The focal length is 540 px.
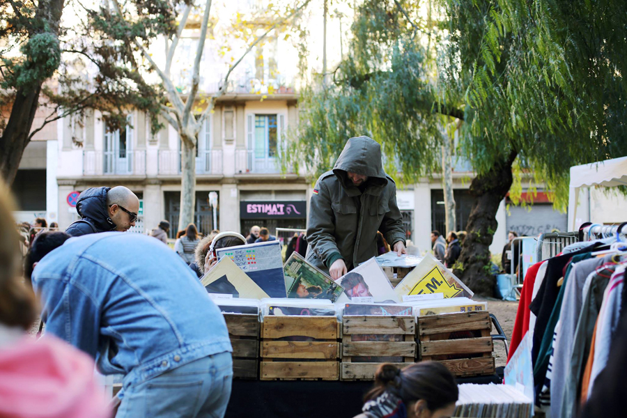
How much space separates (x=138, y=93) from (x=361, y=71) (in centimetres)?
608

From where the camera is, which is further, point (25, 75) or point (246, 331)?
point (25, 75)

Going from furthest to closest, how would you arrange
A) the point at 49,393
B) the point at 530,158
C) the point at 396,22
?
the point at 396,22
the point at 530,158
the point at 49,393

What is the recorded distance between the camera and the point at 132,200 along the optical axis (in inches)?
137

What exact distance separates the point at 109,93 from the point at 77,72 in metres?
1.73

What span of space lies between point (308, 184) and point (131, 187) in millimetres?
8940

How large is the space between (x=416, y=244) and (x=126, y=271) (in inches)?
1009

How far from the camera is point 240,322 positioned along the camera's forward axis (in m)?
3.01

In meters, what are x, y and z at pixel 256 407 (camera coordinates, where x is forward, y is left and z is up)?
(3.01, 0.32, -1.09)

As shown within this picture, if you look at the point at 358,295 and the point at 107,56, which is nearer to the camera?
the point at 358,295

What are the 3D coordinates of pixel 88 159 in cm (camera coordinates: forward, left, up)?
(2725, 1124, 249)

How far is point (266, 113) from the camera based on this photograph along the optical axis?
28.0m

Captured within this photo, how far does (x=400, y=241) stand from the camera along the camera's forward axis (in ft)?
14.1

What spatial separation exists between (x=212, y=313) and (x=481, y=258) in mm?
11441

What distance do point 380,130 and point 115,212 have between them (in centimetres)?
928

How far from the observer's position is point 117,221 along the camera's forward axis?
138 inches

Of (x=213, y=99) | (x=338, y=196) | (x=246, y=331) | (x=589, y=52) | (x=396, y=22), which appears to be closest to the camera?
(x=246, y=331)

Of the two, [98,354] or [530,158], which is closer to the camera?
[98,354]

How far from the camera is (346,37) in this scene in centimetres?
1264

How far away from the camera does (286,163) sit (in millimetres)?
15453

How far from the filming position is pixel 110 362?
1946mm

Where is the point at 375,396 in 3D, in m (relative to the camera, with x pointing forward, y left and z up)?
(2.23, -0.25, -0.77)

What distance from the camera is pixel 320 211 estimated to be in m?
4.25
